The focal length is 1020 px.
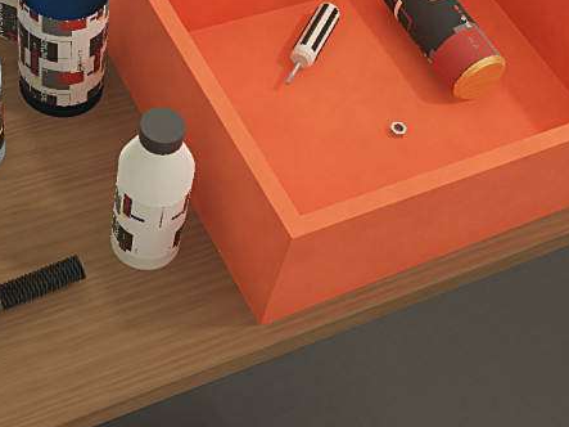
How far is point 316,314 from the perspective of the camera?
77.4 centimetres

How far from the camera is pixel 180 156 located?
2.244 ft

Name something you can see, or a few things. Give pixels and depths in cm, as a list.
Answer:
- bottle (152, 192): 68.7 cm

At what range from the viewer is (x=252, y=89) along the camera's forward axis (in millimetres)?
887

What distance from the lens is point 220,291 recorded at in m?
0.77

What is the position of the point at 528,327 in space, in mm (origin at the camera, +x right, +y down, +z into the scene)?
(391, 183, 1642)

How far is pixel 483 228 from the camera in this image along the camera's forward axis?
82.4cm

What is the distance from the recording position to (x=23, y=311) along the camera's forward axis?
0.73m

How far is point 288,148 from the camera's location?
0.86 metres

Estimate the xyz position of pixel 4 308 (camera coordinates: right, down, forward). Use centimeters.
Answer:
(-19.8, 6.7, 71.1)

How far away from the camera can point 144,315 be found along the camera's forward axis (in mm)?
744
